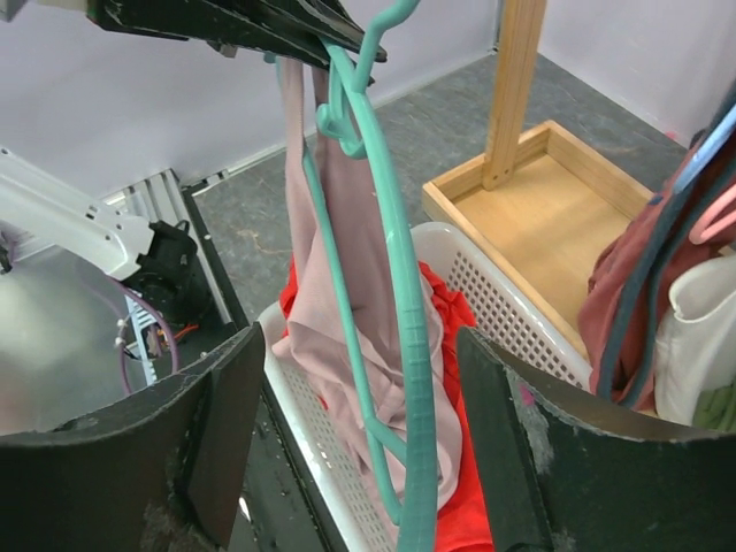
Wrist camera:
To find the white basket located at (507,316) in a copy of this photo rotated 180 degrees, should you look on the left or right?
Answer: Left
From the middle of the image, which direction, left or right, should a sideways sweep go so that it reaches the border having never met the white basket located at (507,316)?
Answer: Left
